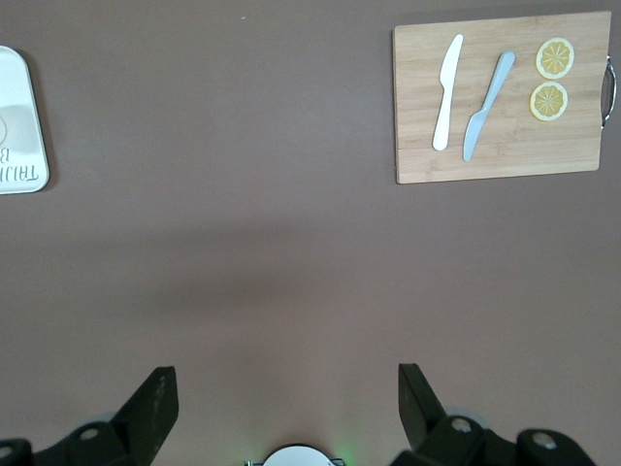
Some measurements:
Kindly provide the distance between point <543, 290> and the wooden cutting board at <499, 96>. A rough figure will do.

Approximately 341 millimeters

Tell me the distance from the viewpoint to the wooden cutting board at <499, 96>. A rough figure will do.

Approximately 580 millimeters

How far off is point <580, 419> from whoever took this picture? A rough figure will do.

Approximately 698 millimeters

